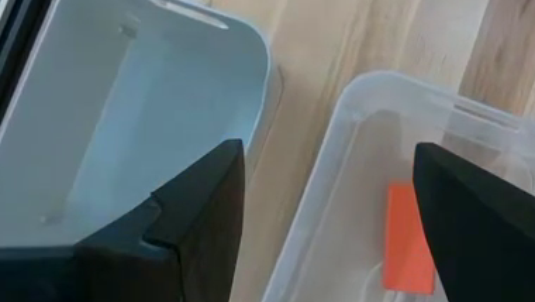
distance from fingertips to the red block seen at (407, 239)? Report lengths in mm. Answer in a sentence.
The gap between the jaw tips and the red block seen at (407, 239) is about 181 millimeters.

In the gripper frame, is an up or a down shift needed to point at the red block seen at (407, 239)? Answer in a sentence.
In the end effector's frame, pointing straight at the red block seen at (407, 239) requires the gripper to move down.

